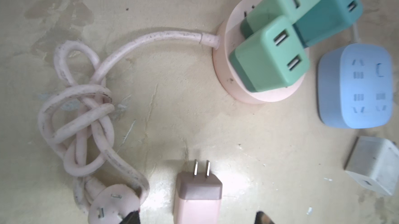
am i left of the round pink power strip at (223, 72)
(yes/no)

Yes

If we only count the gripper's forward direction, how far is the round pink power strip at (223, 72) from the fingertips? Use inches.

3.6 inches

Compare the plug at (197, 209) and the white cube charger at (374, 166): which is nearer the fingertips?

The plug

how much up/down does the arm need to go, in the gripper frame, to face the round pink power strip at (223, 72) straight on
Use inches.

Up by 2.2 inches

